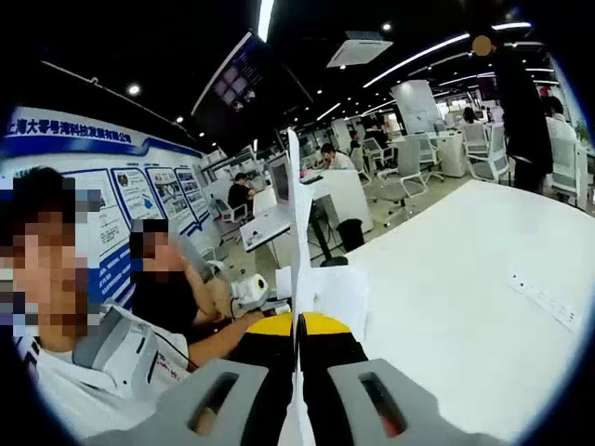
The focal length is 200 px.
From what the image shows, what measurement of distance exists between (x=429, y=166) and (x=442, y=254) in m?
3.568

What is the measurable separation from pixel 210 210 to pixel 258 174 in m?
1.507

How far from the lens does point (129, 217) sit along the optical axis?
4.633 feet

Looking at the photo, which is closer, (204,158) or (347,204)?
(347,204)

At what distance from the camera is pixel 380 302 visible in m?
0.400

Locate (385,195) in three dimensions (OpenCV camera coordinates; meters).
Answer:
(0.977, -0.333, 2.019)

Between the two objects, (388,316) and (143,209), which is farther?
(143,209)

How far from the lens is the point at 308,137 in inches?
192.89

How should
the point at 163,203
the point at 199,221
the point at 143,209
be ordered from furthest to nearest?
the point at 199,221 > the point at 163,203 > the point at 143,209

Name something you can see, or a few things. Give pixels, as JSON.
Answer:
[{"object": "power strip", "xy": [548, 297]}]

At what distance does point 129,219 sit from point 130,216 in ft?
0.139

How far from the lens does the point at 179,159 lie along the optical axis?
3368 millimetres

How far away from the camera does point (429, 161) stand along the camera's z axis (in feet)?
8.498

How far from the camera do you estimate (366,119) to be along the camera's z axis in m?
4.342

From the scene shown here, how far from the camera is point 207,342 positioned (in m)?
0.407

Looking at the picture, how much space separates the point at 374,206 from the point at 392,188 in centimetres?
82.8

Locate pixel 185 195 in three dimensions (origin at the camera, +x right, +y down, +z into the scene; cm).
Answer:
(-201.4, -53.4, 307.2)

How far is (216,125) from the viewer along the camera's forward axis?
31.76 inches
